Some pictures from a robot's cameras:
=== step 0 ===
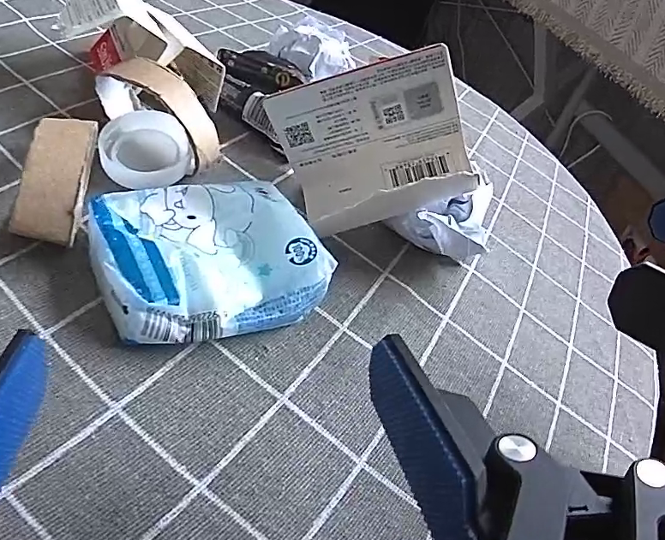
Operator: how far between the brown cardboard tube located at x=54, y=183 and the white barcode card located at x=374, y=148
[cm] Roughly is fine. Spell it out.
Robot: thirteen centimetres
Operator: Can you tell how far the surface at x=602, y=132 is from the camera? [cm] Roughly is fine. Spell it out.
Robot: one hundred seven centimetres
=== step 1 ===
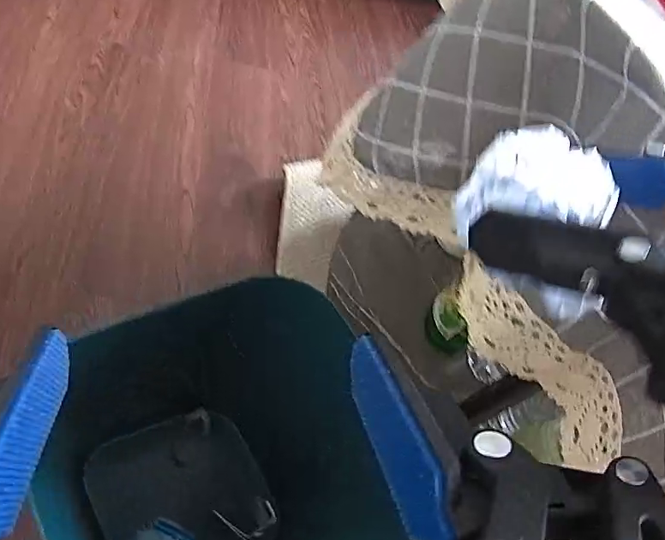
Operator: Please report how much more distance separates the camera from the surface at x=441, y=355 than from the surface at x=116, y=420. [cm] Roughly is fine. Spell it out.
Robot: eight centimetres
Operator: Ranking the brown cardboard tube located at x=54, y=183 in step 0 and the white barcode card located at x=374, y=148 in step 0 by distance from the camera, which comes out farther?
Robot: the white barcode card
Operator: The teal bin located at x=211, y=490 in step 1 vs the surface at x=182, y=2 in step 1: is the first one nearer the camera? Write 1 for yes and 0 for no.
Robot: 1
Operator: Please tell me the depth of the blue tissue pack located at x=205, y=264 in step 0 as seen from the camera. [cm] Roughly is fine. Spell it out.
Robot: sixteen centimetres
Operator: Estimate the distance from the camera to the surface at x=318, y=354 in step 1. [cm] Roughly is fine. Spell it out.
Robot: thirty-eight centimetres
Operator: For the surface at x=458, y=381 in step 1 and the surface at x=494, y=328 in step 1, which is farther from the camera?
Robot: the surface at x=458, y=381 in step 1
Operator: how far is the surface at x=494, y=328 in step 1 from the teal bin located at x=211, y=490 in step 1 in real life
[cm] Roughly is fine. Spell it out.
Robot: thirty-eight centimetres
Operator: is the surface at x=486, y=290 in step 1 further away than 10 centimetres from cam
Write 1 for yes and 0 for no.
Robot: 1
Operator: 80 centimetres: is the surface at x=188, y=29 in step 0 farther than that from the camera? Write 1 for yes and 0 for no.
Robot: 0
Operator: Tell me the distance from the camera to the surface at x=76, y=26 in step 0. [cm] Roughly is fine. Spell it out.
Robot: nineteen centimetres
